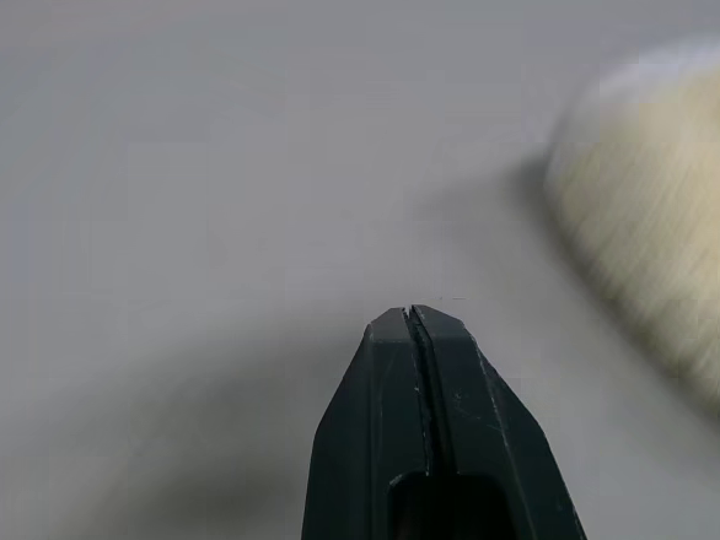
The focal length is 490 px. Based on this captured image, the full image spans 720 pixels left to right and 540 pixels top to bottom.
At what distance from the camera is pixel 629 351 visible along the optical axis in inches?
5.15

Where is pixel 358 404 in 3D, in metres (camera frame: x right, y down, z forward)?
(0.000, 0.019, 0.067)

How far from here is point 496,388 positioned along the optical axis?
0.069m

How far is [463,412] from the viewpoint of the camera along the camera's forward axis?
0.209ft

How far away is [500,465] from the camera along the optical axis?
0.190 ft

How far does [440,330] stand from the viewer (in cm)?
8.0

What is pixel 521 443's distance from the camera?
0.202ft

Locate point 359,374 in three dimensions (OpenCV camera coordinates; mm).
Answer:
(0, 16, 73)

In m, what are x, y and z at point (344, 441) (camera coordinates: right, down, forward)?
(-0.002, 0.022, 0.063)

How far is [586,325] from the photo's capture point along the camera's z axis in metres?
0.137

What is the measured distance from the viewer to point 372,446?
0.060 m

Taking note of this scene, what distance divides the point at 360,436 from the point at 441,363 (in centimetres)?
1.7

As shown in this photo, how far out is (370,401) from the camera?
6.7 cm
